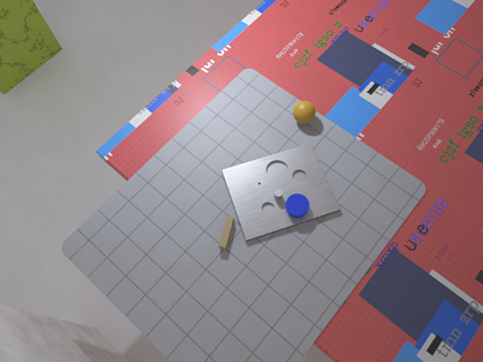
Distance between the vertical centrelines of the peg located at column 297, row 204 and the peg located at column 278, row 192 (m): 0.038
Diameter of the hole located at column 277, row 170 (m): 0.041
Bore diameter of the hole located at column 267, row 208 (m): 0.023
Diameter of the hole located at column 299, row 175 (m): 0.025
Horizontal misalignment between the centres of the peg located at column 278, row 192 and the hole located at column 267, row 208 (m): 0.029
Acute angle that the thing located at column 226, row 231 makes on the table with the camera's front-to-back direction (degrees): 18
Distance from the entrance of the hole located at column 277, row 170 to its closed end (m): 0.005
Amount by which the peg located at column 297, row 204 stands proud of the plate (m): 0.015
